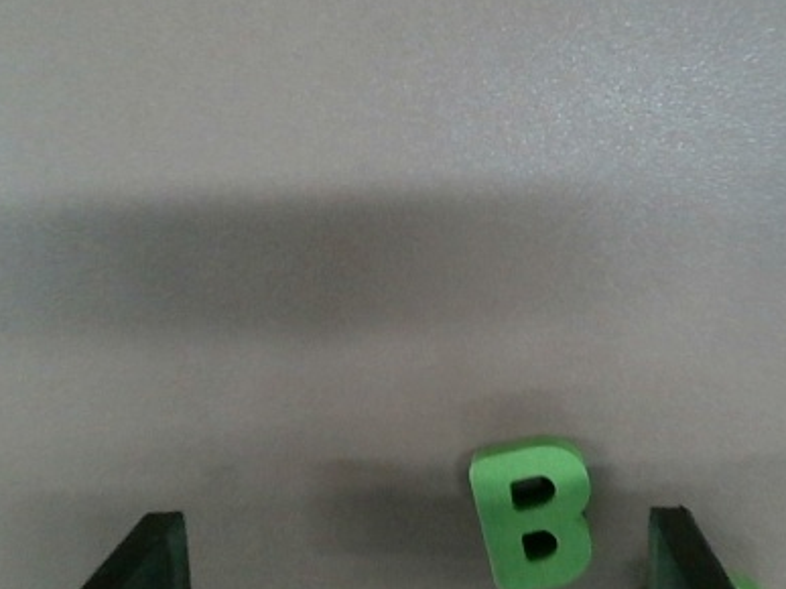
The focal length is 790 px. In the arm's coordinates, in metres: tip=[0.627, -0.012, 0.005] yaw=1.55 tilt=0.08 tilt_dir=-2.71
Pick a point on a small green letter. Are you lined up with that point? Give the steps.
Small green letter: pixel (533, 480)
Spot straight below the gripper: (423, 505)
Gap right in the picture: about 0.024 m
Gap up in the picture: about 0.006 m
Picture right, in the arm's axes = (cos(yaw), sin(yaw)) = (cos(1.55), sin(1.55)) = (0.021, 1.000)
Picture up, in the arm's axes = (-sin(yaw), cos(yaw)) = (-1.000, 0.021)
Move = gap right * picture right + gap up * picture up = 0.024 * (0.021, 1.000) + 0.006 * (-1.000, 0.021) = (-0.005, 0.024) m
Goal = tip + move = (0.627, -0.012) + (-0.005, 0.024) = (0.622, 0.012) m
Distance to move = sqrt((-0.005)^2 + 0.024^2) = 0.025 m
Lined up (within 0.02 m)? 0.025 >= 0.02, so no
